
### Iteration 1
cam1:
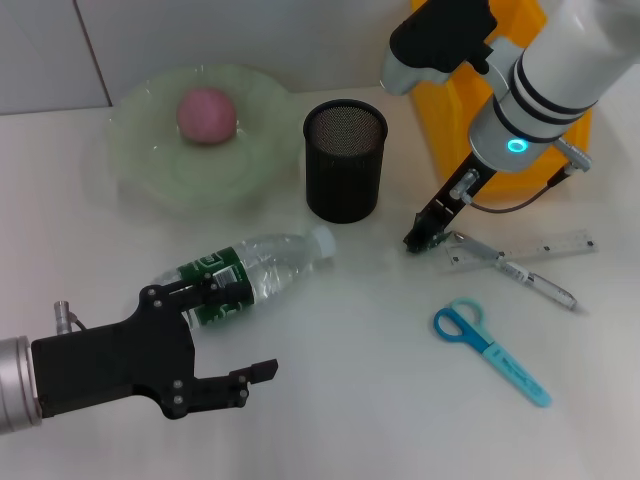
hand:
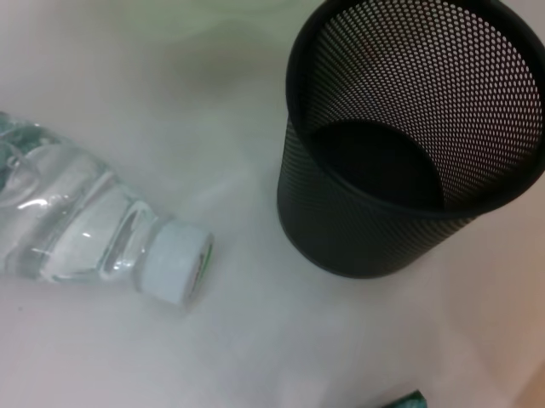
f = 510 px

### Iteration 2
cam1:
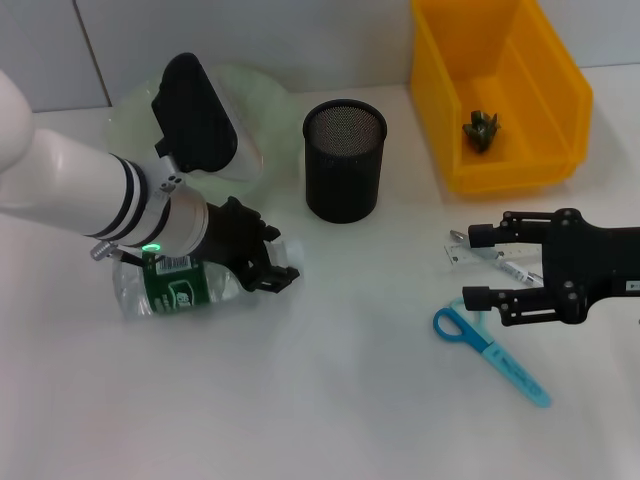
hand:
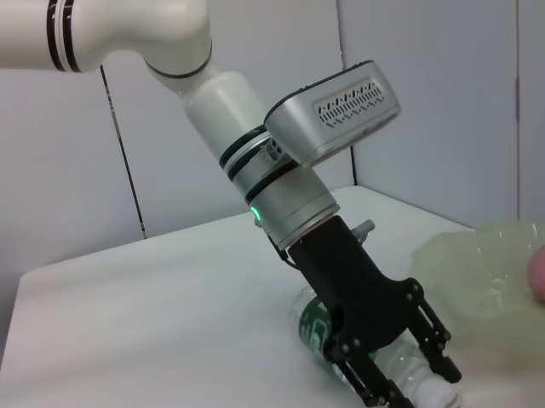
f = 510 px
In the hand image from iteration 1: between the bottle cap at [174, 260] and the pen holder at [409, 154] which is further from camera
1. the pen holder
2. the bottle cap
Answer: 1
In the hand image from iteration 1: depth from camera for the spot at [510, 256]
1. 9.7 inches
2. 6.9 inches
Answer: 1
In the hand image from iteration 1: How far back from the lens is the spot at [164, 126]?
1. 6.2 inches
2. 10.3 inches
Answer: 2
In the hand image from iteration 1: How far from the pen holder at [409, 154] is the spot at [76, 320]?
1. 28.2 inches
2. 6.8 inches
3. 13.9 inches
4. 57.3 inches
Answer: 2
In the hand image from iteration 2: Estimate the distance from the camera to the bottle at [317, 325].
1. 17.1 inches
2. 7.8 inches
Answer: 1
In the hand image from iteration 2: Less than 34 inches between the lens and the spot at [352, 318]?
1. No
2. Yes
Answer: 2
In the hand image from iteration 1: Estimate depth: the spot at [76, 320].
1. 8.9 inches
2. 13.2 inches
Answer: 1
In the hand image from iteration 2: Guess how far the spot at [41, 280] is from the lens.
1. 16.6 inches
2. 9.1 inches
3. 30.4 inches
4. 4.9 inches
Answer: 3
